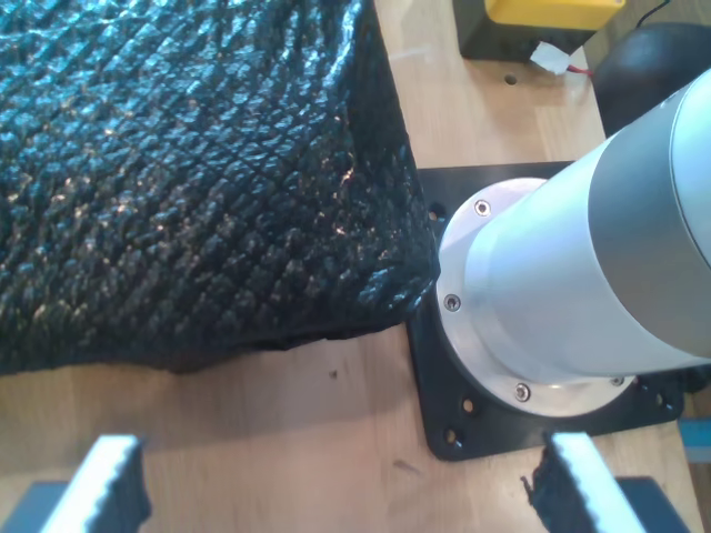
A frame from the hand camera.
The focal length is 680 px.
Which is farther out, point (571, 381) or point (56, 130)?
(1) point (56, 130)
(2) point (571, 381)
(2) point (571, 381)
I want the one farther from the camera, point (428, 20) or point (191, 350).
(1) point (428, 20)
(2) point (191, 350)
(1) point (428, 20)
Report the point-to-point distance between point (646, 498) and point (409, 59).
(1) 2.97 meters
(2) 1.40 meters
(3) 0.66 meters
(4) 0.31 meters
(4) 0.31 meters
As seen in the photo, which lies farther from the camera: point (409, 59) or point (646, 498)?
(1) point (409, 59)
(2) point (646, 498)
(1) point (409, 59)
